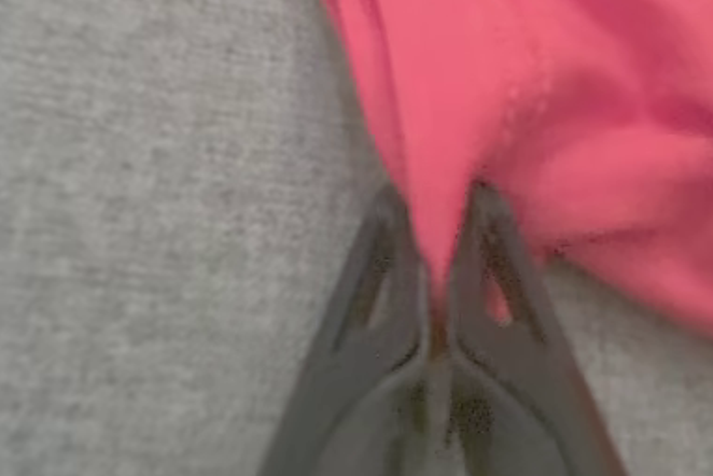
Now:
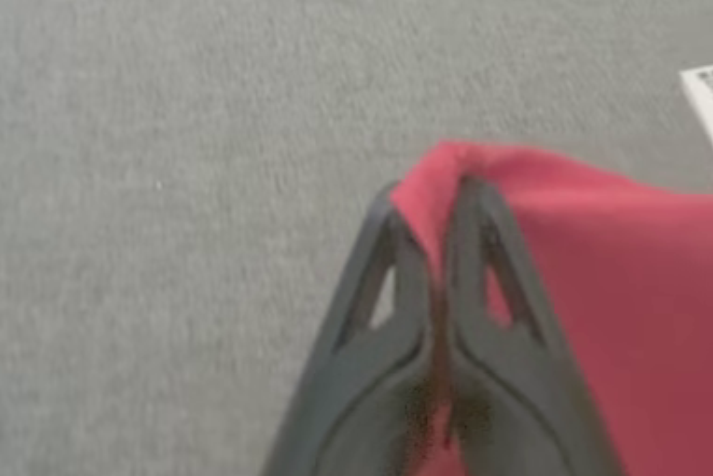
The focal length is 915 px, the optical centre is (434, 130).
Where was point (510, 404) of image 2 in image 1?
on the gripper
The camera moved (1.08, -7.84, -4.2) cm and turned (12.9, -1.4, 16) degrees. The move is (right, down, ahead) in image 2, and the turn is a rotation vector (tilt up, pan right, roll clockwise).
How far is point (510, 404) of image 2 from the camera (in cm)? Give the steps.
Match in image 1: it moves with the camera, so can't triangulate
Depth by eye: about 7.4 cm
